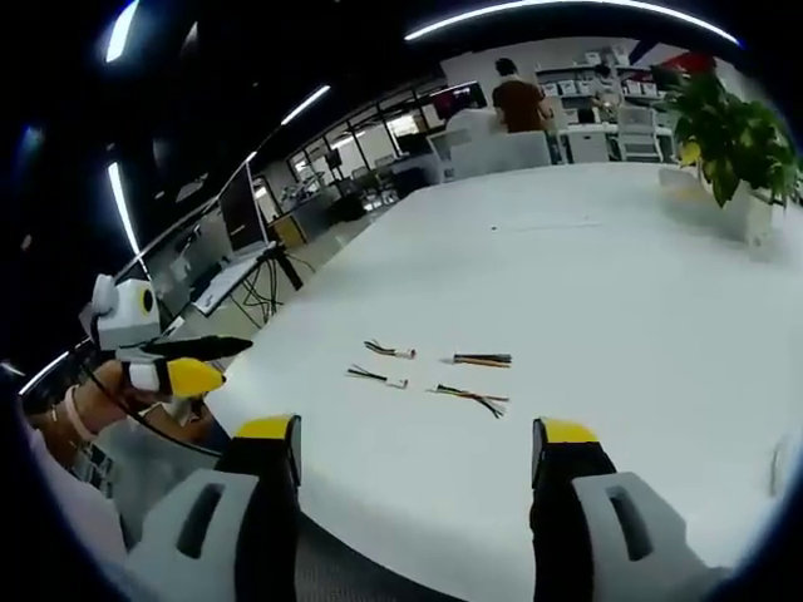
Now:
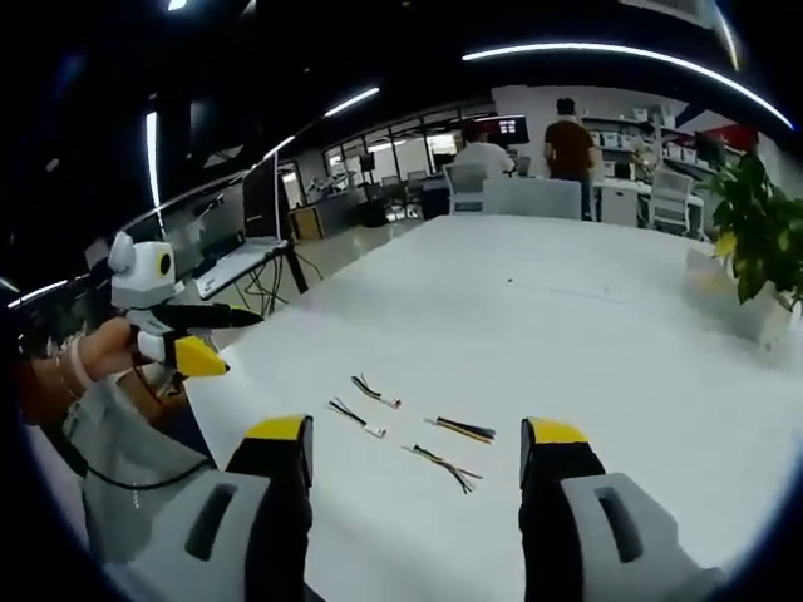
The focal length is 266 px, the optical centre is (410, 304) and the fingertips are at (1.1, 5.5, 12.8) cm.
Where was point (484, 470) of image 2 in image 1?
[509, 392]
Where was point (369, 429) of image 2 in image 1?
[391, 383]
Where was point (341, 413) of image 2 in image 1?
[361, 376]
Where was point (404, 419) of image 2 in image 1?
[422, 365]
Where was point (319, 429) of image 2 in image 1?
[342, 396]
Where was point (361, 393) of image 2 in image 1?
[376, 354]
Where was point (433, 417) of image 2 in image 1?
[449, 357]
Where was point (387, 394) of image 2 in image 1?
[400, 348]
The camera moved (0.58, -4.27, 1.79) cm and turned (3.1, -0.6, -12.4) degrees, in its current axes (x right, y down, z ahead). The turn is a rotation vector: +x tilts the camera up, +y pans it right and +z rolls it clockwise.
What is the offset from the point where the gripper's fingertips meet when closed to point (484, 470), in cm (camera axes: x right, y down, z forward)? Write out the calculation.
Same point in image 1: (509, 392)
Lens distortion: too large to triangulate
Depth ≈ 21.4 cm
Right of the camera ≈ 7.3 cm
Down from the camera ≈ 16.1 cm
Offset = (right, down, depth) − fingertips = (7.3, 16.1, 21.4) − (1.1, 5.5, 12.8) = (6.2, 10.6, 8.6) cm
Between the fingers? no
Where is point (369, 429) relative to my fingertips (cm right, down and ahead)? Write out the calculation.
Same point in image 1: (391, 383)
Lens distortion: too large to triangulate
Depth ≈ 28.7 cm
Right of the camera ≈ -4.8 cm
Down from the camera ≈ 14.8 cm
Offset = (right, down, depth) − fingertips = (-4.8, 14.8, 28.7) − (1.1, 5.5, 12.8) = (-5.9, 9.3, 15.9) cm
Between the fingers? no
